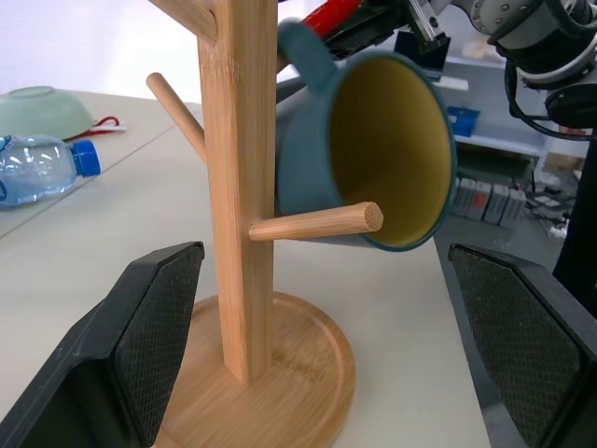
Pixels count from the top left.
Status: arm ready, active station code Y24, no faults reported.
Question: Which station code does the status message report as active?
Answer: Station code Y24

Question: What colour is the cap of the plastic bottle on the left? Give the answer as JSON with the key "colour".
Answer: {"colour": "blue"}

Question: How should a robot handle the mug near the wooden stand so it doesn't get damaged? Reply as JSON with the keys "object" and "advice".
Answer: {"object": "mug", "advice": "Grip it gently but securely, and move it slowly so it doesn't knock against the stand or fall."}

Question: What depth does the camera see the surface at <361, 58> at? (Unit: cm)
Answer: 14.4 centimetres

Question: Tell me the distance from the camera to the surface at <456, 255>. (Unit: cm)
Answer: 10.1 centimetres

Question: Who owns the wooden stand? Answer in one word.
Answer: Unknown

